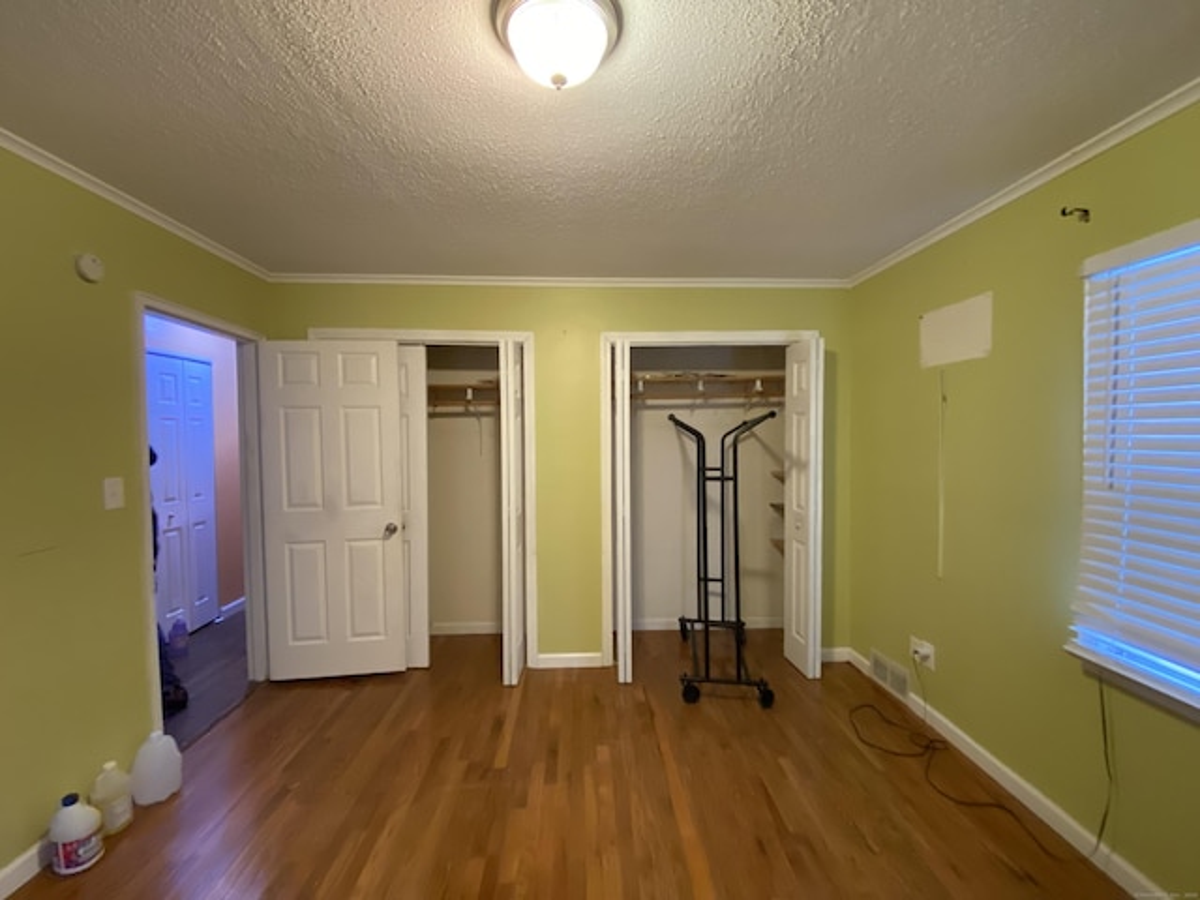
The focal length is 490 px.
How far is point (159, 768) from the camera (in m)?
1.987
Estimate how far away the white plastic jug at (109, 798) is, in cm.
181.7
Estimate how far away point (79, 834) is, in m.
1.648
